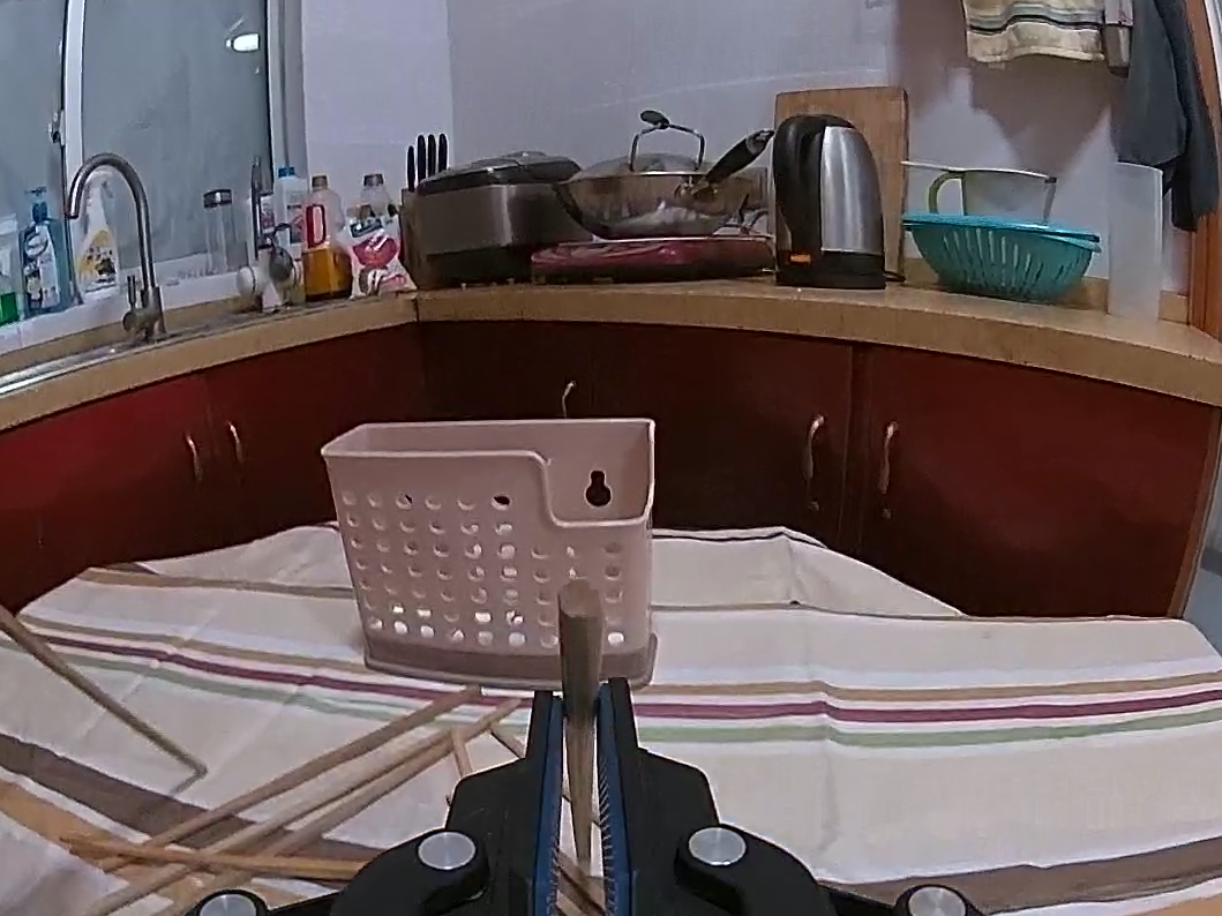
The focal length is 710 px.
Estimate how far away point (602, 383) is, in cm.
87.6
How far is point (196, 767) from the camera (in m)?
0.345
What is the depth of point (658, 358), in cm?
80.3
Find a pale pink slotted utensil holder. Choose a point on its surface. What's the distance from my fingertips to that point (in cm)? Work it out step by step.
Where the fingertips would meet: pixel (580, 732), depth: about 12.9 cm
Pale pink slotted utensil holder: pixel (465, 522), depth: about 37.5 cm
Forward = object depth - fingertip depth = 37.5 - 12.9 = 24.6 cm
Right of the fingertips: about -5.9 cm
Down from the fingertips: about -4.5 cm
Straight-line distance = sqrt(forward^2 + right^2 + down^2) = sqrt(24.6^2 + (-5.9)^2 + (-4.5)^2) = 25.7 cm
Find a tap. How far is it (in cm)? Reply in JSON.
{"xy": [144, 313], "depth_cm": 108.9}
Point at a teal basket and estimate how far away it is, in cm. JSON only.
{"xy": [977, 256], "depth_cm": 75.1}
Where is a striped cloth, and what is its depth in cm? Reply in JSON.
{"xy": [1093, 776], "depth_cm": 28.0}
